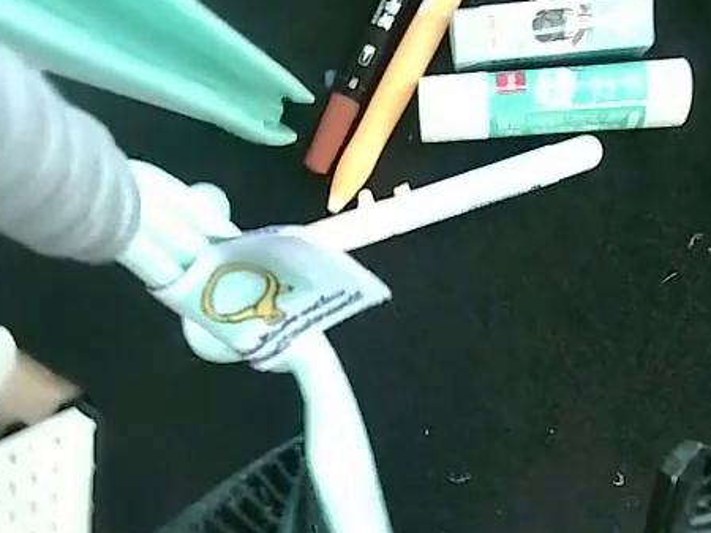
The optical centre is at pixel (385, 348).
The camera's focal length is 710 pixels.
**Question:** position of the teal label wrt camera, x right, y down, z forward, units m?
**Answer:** 0.055, -0.081, 0.231

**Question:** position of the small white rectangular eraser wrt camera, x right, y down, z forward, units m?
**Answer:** 0.052, -0.103, 0.231

